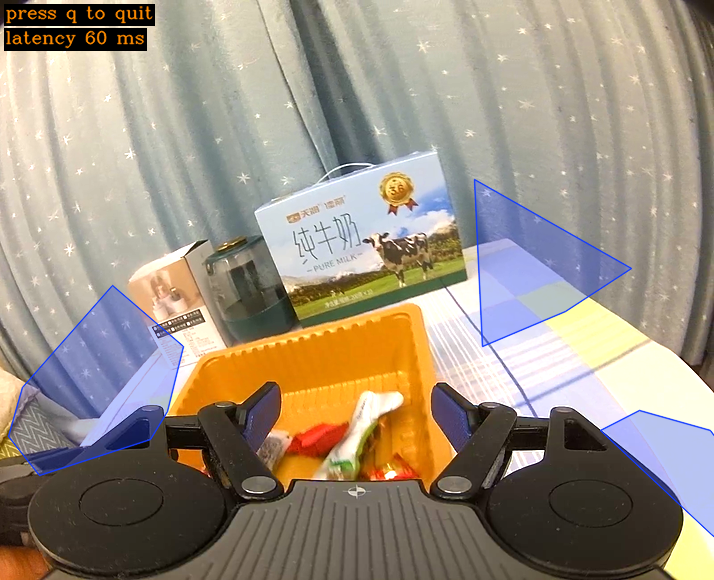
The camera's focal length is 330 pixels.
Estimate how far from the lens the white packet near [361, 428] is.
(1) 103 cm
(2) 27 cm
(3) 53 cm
2

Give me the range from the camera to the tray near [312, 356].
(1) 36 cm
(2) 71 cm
1

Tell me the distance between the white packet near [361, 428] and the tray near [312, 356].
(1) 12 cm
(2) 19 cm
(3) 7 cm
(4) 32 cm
1

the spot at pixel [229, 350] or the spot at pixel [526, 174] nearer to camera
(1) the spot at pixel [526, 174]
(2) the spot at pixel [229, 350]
2

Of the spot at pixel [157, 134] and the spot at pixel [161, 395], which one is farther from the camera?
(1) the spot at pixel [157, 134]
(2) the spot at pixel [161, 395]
1

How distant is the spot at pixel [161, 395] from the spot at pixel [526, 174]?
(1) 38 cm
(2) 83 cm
2

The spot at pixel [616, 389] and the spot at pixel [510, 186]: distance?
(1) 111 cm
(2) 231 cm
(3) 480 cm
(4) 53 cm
4

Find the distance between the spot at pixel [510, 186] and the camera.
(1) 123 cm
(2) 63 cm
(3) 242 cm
2

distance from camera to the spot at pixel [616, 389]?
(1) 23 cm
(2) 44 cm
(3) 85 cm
1

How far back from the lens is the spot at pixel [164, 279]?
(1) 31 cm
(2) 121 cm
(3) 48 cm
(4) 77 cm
3

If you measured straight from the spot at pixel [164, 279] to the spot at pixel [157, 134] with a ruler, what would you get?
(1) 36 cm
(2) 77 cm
1

